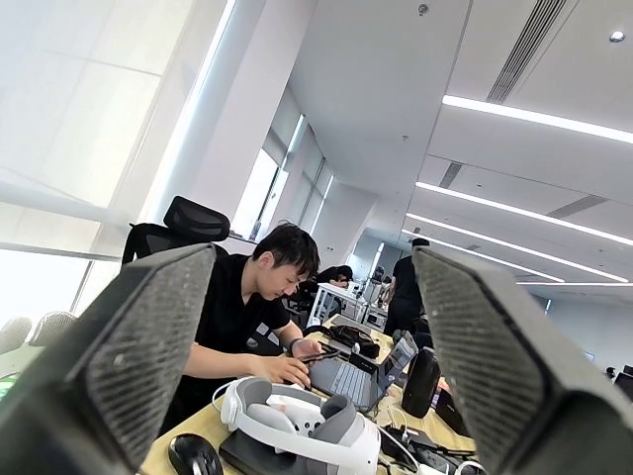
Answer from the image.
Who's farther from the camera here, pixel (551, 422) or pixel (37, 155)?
Pixel (37, 155)
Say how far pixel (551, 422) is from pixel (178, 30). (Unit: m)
1.87 m
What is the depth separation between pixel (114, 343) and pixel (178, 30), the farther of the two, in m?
1.37 m
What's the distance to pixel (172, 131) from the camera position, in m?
1.43 m
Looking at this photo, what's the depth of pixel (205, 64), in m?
1.42 m
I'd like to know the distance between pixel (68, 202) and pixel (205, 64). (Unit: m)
0.86 m
